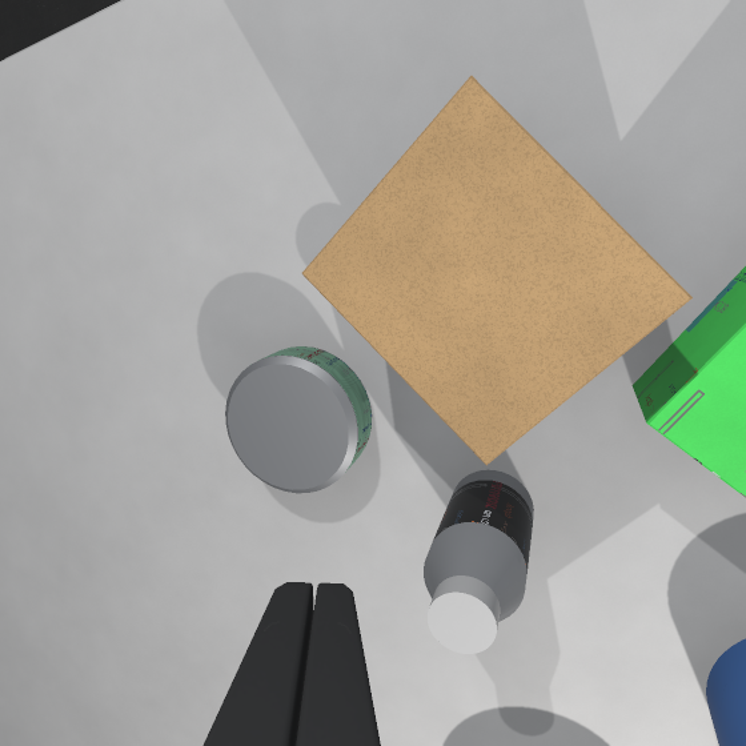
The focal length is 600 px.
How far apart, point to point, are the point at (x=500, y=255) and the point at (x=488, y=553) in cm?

13.6 centimetres

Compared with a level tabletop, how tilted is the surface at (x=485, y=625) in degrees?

0 degrees

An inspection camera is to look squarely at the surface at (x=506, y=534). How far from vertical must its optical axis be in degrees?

90 degrees

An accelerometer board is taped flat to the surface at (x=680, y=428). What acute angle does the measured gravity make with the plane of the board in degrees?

90 degrees

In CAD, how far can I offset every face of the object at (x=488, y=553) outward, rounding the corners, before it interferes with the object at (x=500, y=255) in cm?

4.4 centimetres

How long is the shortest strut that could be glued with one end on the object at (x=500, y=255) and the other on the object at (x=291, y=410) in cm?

5.5 centimetres

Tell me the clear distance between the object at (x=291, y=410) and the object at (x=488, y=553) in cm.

6.0 centimetres

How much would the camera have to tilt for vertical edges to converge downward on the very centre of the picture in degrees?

23 degrees

